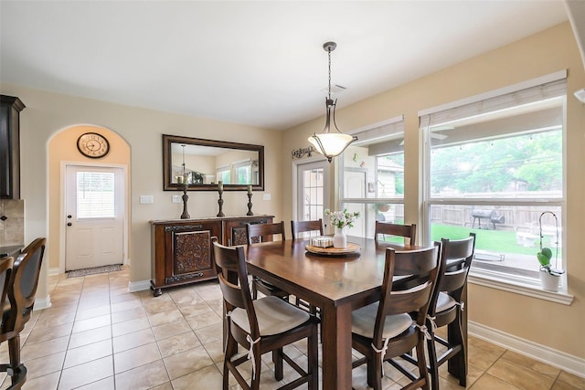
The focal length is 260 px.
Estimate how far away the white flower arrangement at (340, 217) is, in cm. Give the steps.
Endpoints: (325, 214), (360, 213)
Real span ≈ 27.4 cm
Span in pixels = √((360 - 325)² + (214 - 213)²) = 35 px
Depth = focal length · real span / span in pixels = 260 · 27.4 / 35 = 203.5 cm
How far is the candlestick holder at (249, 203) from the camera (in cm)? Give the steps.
Endpoints: (250, 192), (250, 215)
Real span ≈ 39.5 cm
Span in pixels = 215 - 192 = 23 px
Depth = focal length · real span / span in pixels = 260 · 39.5 / 23 = 446.5 cm
